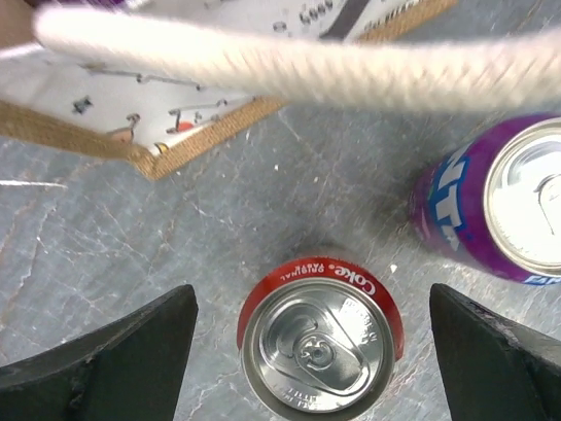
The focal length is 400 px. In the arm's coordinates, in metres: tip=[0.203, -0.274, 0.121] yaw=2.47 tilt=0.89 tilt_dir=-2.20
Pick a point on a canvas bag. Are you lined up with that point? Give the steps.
Canvas bag: pixel (156, 111)
Going straight down, the gripper lands at: (310, 293)
Offset right in the image ≈ -0.082 m
Offset up in the image ≈ 0.087 m
Image right, in the arm's axes = (cos(yaw), sin(yaw)) = (cos(2.47), sin(2.47)) = (-0.783, 0.622)
Image up, in the arm's axes = (-sin(yaw), cos(yaw)) = (-0.622, -0.783)
Move = offset right * image right + offset up * image up = -0.082 * (-0.783, 0.622) + 0.087 * (-0.622, -0.783) = (0.010, -0.119) m
New position = tip + move = (0.203, -0.274) + (0.010, -0.119) = (0.213, -0.393) m
Distance to move = sqrt(0.010^2 + (-0.119)^2) = 0.119 m
Lined up (within 0.02 m)? 0.119 >= 0.02, so no
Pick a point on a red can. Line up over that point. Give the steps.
Red can: pixel (319, 354)
Going straight down, the gripper lands at: (310, 293)
Offset right in the image ≈ 0.004 m
Offset up in the image ≈ -0.020 m
Image right, in the arm's axes = (cos(yaw), sin(yaw)) = (cos(2.47), sin(2.47)) = (-0.783, 0.622)
Image up, in the arm's axes = (-sin(yaw), cos(yaw)) = (-0.622, -0.783)
Move = offset right * image right + offset up * image up = 0.004 * (-0.783, 0.622) + (-0.020) * (-0.622, -0.783) = (0.009, 0.018) m
New position = tip + move = (0.203, -0.274) + (0.009, 0.018) = (0.212, -0.256) m
Distance to move = sqrt(0.009^2 + 0.018^2) = 0.02012 m
Lined up to begin with (within 0.02 m)? 0.02012 >= 0.02, so no
